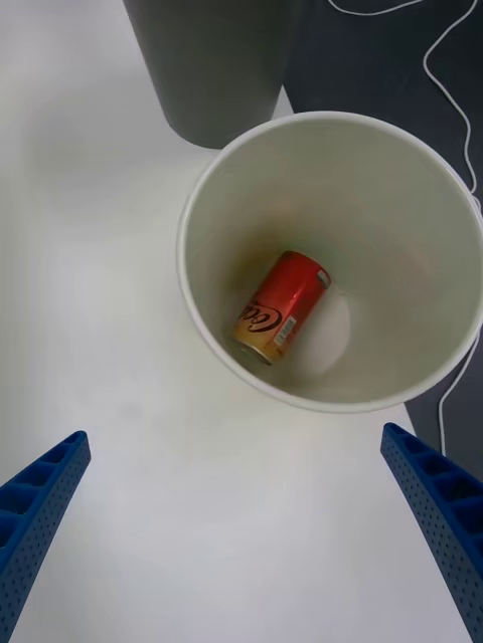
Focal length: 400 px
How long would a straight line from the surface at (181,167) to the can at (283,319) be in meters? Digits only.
0.265
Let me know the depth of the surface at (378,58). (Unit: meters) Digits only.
0.589
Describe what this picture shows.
A red and gold soda can lies inside a white round bin on a white surface, with a dark grey container behind it and blue gripper fingers at the lower edges.
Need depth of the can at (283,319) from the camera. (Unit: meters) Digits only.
0.425
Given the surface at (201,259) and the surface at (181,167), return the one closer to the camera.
surface at (201,259)
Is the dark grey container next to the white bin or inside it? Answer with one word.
Next
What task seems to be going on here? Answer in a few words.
Putting a can in a bin, or taking it out
